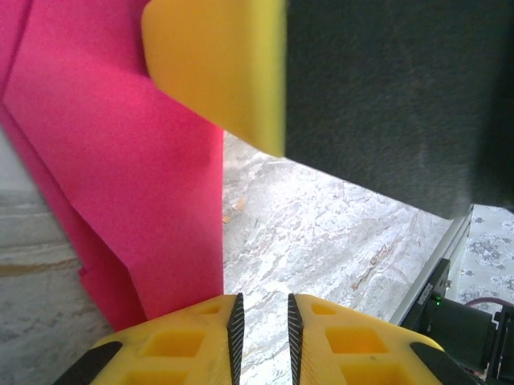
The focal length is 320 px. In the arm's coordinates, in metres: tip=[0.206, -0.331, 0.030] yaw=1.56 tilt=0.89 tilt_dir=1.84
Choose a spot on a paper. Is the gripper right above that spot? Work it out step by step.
Paper: pixel (124, 164)
Where the gripper would land: (221, 289)
Gap right in the image ≈ -0.030 m
Gap up in the image ≈ 0.046 m
Image right, in the arm's axes = (cos(yaw), sin(yaw)) = (cos(1.56), sin(1.56)) = (0.011, 1.000)
Image up, in the arm's axes = (-sin(yaw), cos(yaw)) = (-1.000, 0.011)
Move = gap right * image right + gap up * image up = -0.030 * (0.011, 1.000) + 0.046 * (-1.000, 0.011) = (-0.046, -0.029) m
New position = tip + move = (0.206, -0.331) + (-0.046, -0.029) = (0.160, -0.360) m
Distance to move = sqrt((-0.046)^2 + (-0.029)^2) = 0.054 m
Lined up (within 0.02 m)? 0.054 >= 0.02, so no
